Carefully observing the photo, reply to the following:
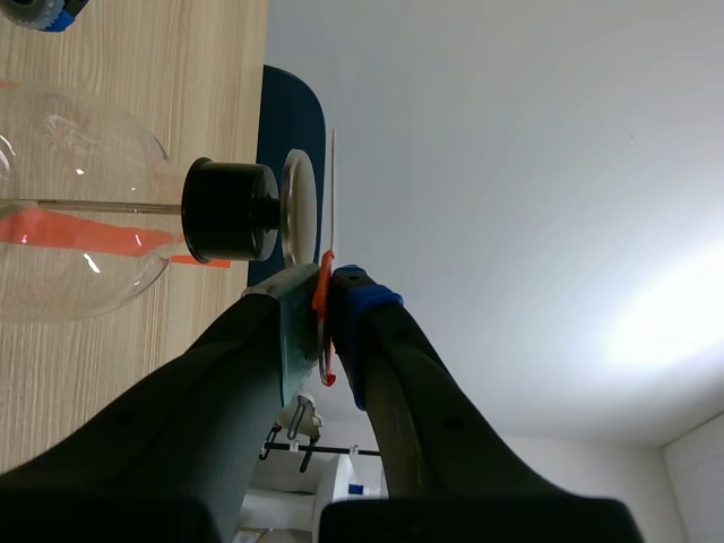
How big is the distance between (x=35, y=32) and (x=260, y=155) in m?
0.375

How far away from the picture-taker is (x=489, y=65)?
39.51 inches

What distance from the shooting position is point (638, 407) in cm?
212.1

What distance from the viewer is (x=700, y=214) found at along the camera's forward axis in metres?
1.237

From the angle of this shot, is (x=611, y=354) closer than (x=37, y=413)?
No

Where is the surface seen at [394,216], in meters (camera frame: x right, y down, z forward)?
(0.077, -0.157, 1.331)

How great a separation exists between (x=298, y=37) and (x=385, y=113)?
0.266m

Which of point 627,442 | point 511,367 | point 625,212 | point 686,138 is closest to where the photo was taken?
point 686,138

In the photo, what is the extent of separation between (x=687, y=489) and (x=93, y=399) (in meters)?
2.893

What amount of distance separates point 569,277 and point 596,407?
1070mm

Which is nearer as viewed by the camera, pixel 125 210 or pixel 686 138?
pixel 125 210

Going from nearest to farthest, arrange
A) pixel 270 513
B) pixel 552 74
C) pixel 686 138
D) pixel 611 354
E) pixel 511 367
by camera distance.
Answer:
pixel 552 74 < pixel 686 138 < pixel 611 354 < pixel 511 367 < pixel 270 513

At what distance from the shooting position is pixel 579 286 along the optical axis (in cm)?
148.6

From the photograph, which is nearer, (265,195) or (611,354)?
(265,195)

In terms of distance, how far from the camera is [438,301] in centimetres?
160.4

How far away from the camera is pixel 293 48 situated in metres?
1.008

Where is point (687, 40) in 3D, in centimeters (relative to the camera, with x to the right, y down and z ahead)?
(68.2, -49.0, 93.2)

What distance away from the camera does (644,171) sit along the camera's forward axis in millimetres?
1159

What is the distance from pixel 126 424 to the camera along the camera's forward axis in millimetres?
62

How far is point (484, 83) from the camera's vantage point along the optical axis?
1031 mm

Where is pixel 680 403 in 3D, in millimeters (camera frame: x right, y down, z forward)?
(1466, 633, 2048)

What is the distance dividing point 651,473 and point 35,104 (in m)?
3.061

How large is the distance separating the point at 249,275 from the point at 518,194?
2.953 ft
